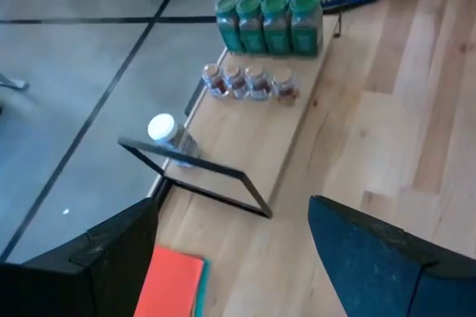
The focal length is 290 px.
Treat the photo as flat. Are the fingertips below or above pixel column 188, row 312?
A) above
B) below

A) above

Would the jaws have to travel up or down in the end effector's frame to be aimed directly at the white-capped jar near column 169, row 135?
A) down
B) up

A) down

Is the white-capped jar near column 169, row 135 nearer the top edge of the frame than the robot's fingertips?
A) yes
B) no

A) yes

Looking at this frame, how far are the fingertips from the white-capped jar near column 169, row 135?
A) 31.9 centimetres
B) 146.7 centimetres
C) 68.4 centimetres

A) 31.9 centimetres

